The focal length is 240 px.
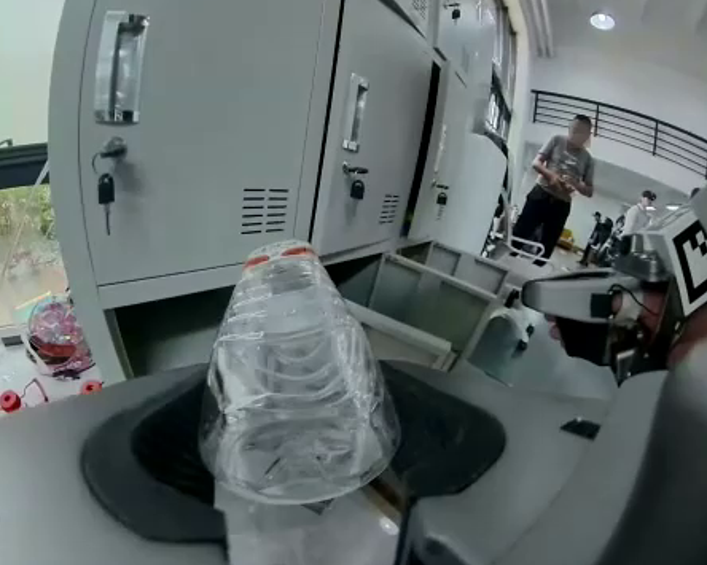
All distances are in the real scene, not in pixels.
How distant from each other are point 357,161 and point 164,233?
29.4 cm

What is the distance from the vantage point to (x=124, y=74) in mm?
99

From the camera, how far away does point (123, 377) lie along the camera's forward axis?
223mm

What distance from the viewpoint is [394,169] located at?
17.66 inches

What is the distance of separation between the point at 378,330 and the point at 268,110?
30.5cm

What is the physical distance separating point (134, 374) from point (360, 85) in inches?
24.53

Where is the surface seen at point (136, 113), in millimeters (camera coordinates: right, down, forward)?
(-188, -151, 125)

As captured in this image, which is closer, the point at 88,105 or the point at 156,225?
the point at 88,105

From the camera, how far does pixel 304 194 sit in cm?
32.4

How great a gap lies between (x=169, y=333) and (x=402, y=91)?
2.268ft

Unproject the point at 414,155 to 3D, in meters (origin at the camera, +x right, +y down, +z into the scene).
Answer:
(0.146, -0.275, 0.495)

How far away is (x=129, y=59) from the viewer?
0.309ft

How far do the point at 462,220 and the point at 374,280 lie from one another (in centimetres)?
45.4

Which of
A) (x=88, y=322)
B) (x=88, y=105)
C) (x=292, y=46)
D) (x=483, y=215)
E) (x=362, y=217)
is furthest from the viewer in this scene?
(x=483, y=215)

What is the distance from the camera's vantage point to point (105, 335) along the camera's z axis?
0.613 feet

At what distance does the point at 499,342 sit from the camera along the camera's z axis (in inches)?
57.62

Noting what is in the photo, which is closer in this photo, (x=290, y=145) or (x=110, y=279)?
(x=110, y=279)

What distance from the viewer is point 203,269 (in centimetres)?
25.6

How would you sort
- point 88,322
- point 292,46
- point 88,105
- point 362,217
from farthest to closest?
point 362,217
point 292,46
point 88,322
point 88,105

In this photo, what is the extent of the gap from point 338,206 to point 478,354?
1372 millimetres

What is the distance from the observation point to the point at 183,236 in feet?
0.715

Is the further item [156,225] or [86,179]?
[156,225]

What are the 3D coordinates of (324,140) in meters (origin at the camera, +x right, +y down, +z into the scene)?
(-0.035, -0.201, 0.305)
